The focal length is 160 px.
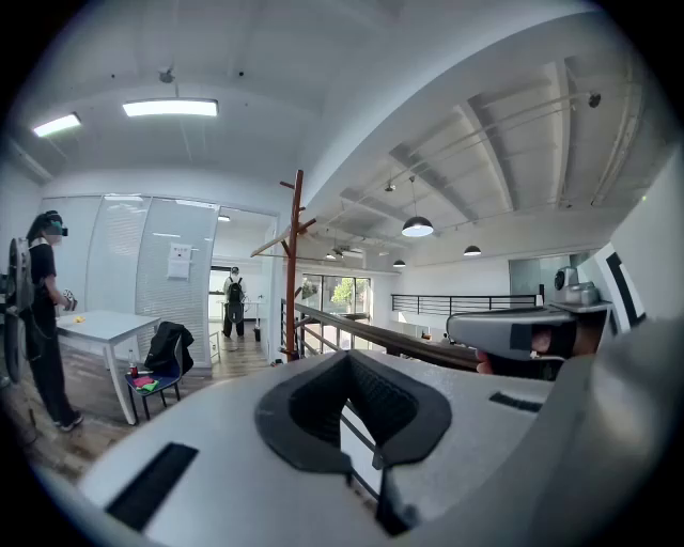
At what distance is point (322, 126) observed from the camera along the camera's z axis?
1.875m

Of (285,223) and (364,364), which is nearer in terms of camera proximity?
(364,364)

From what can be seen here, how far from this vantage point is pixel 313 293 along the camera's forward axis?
19.388ft

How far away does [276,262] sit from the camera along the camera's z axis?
236.6 cm

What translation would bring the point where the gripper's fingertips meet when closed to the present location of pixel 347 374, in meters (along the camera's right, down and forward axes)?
(-0.005, 0.014, -0.014)

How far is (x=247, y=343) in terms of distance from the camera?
9.818 ft

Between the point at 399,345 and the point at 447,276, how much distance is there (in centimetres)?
589.7

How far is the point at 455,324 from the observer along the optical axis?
0.124 metres

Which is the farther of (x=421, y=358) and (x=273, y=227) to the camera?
(x=273, y=227)

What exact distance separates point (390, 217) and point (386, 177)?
4.664 ft

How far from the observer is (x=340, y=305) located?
6.372m

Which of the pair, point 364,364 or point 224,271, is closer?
point 364,364

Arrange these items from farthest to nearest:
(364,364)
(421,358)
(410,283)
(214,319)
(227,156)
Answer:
(410,283)
(214,319)
(227,156)
(421,358)
(364,364)

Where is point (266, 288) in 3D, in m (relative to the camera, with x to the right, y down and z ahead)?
(-1.268, 0.273, 2.525)

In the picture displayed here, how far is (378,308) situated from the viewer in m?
6.889

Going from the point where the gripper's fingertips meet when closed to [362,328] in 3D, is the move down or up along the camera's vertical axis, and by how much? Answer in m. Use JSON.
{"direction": "down", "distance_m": 0.268}

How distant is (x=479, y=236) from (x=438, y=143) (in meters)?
3.697

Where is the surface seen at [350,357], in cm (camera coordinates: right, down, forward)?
(0.4, 5.5, 9.7)

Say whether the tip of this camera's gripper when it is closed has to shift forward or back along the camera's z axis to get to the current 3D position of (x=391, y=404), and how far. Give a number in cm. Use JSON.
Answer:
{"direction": "back", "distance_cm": 4.6}

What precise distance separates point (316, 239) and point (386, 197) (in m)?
2.748

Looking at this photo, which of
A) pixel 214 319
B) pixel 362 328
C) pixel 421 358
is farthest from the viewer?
pixel 214 319

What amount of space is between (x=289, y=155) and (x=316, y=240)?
10.213 ft

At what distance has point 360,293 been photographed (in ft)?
22.380

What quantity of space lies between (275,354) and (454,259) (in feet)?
19.523

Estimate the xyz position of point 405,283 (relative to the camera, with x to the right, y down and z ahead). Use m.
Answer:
(2.766, 0.492, 6.869)

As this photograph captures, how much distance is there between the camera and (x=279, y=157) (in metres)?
2.495

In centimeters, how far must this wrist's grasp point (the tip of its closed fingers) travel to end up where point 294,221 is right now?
63.0
